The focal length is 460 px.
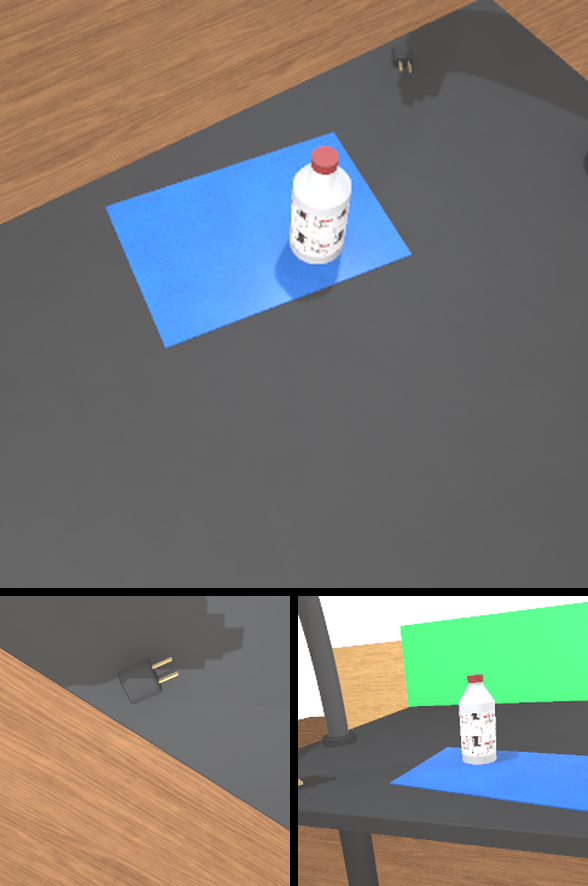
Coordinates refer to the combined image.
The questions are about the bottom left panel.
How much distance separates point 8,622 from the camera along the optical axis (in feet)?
1.206

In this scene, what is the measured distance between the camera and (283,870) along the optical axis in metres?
1.268

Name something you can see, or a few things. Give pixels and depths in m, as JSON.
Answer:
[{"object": "charger", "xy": [142, 680], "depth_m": 0.360}]

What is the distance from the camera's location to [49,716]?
1098 mm

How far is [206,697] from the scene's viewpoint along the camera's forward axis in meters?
0.387

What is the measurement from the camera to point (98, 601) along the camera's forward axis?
0.358m
